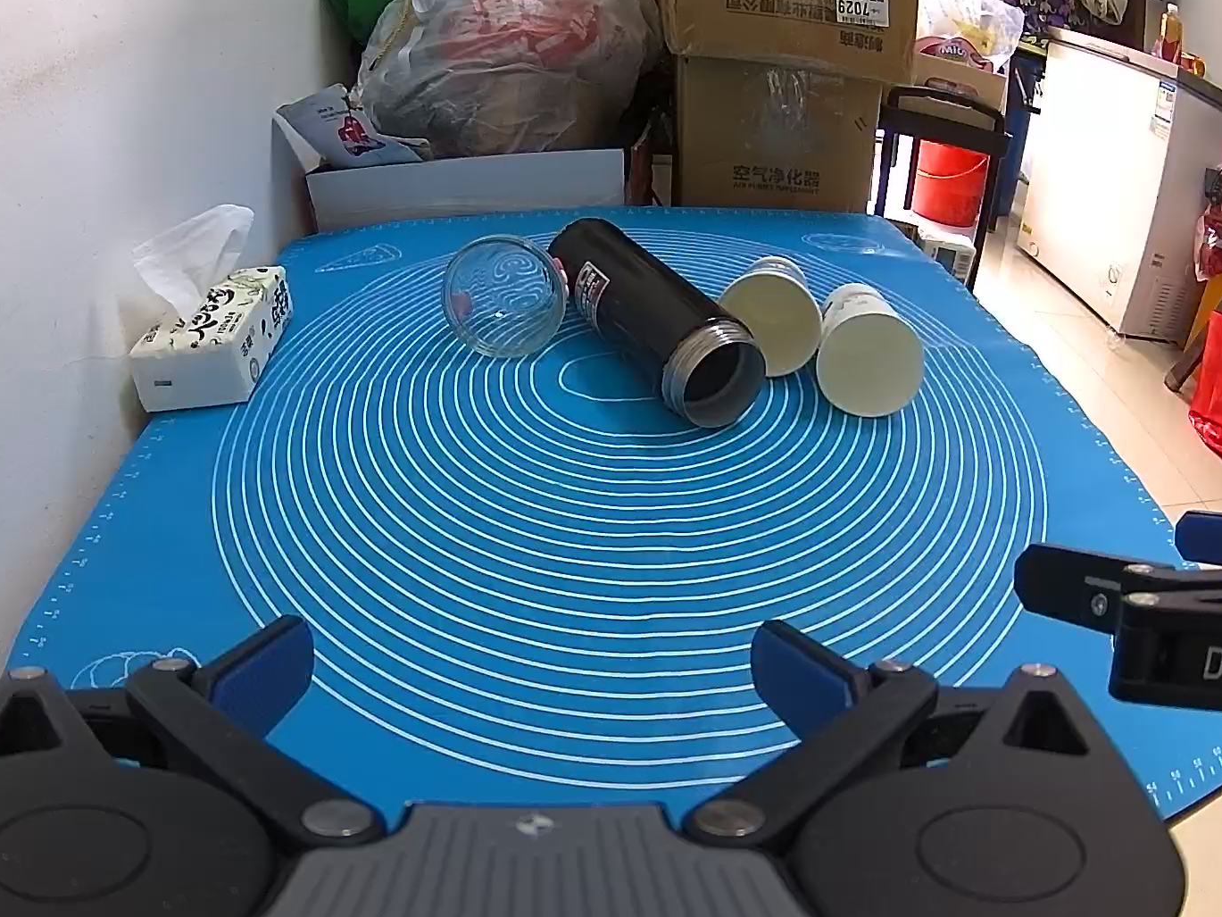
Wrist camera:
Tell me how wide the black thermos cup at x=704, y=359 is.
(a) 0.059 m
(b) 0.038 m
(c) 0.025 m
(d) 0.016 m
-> a
